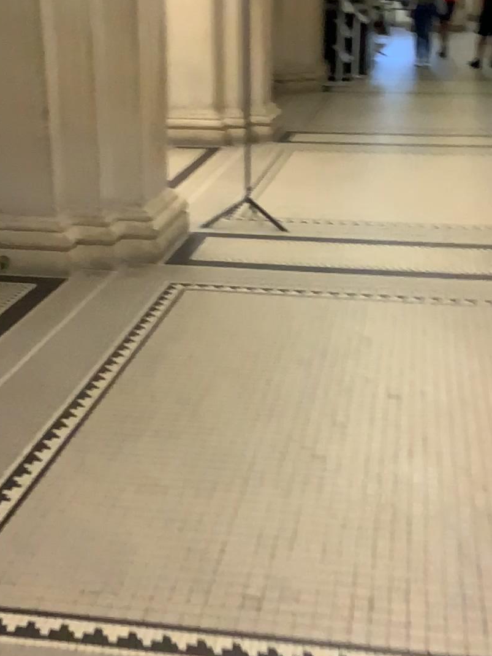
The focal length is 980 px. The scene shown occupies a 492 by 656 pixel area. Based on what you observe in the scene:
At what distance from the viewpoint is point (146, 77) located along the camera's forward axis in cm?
488

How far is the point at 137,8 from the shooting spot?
186 inches

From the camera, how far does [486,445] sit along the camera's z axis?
3.17 meters

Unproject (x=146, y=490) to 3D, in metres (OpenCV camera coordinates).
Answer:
(-0.29, 0.48, 2.87)

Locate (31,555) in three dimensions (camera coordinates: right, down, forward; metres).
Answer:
(-0.56, 0.59, 2.55)

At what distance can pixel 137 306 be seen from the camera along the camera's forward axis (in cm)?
440

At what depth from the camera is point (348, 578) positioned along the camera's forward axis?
2.46 meters

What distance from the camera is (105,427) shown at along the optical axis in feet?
10.7

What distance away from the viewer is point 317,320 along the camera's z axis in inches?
169

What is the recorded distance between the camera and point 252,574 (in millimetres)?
2478

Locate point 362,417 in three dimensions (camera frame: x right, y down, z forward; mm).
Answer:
(401, 307, 3367)

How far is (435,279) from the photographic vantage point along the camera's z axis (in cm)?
485
